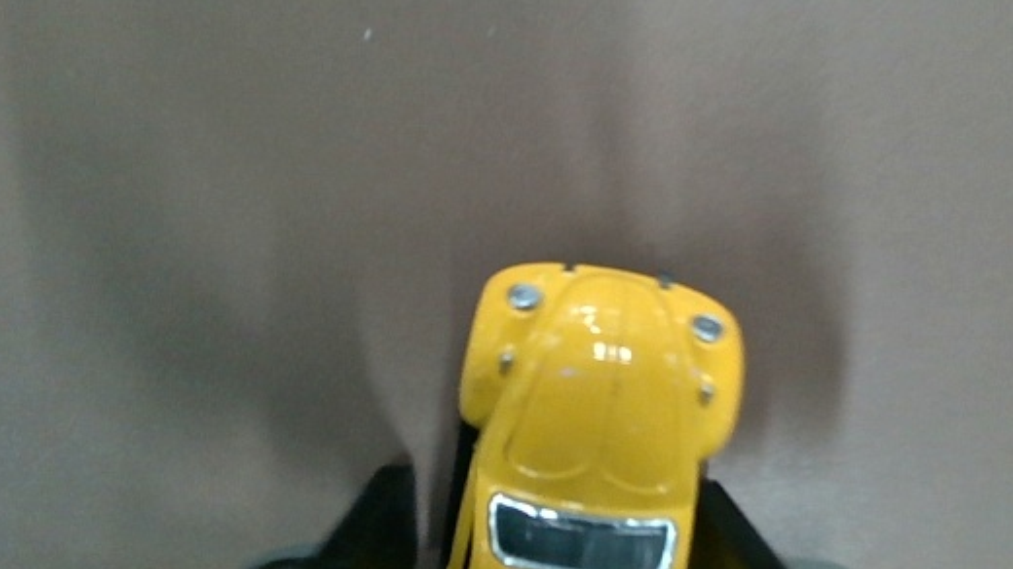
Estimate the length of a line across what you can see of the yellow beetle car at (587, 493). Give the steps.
Physical span ≈ 3.6 cm
Edge pixels: (466, 475), (694, 509)
Span in pixels = √((694 − 466)² + (509 − 475)²) = 231 px
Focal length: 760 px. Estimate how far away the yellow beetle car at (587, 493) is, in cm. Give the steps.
Distance = focal length × physical span ÷ span in pixels = 760 × 3.6 ÷ 231 = 11.8 cm
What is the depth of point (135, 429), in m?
0.146
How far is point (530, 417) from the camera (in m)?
0.113
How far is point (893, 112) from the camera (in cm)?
13.5
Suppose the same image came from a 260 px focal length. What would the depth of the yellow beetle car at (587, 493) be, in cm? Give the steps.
Distance = focal length × physical span ÷ span in pixels = 260 × 3.6 ÷ 231 = 4.1 cm
